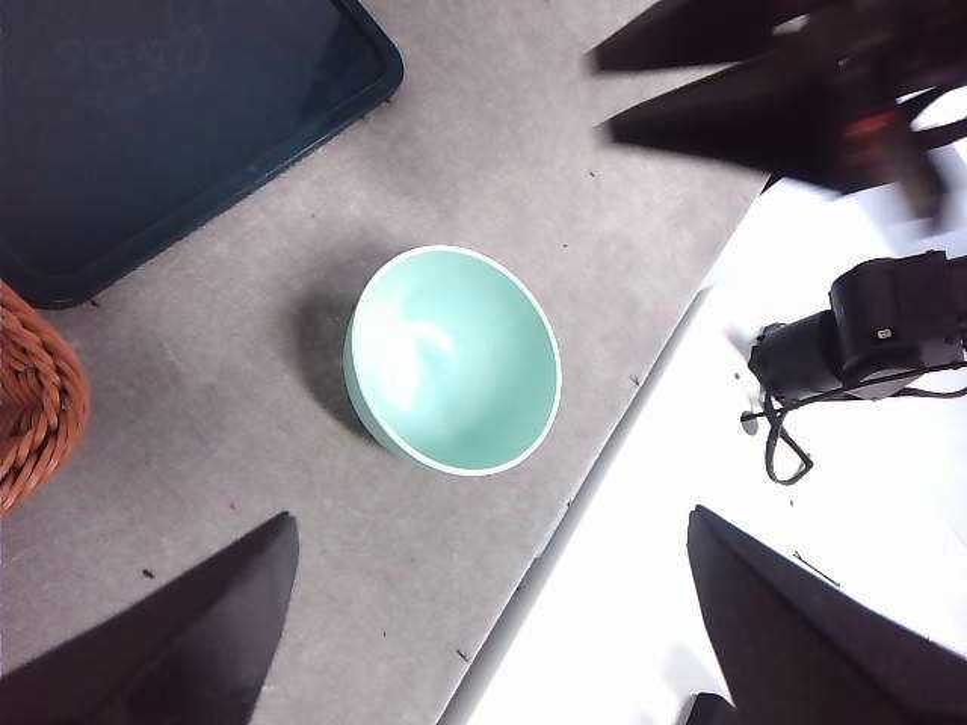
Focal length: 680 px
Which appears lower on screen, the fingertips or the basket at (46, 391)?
the fingertips

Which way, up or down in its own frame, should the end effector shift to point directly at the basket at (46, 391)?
down

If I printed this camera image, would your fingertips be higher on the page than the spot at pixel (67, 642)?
yes

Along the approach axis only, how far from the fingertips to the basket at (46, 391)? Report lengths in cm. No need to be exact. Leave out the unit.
12

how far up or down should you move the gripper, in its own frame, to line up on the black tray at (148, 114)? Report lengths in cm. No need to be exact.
up by 7

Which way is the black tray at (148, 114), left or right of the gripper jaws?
left

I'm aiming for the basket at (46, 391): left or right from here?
left

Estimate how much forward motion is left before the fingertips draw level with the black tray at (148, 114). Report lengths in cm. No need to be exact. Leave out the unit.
26

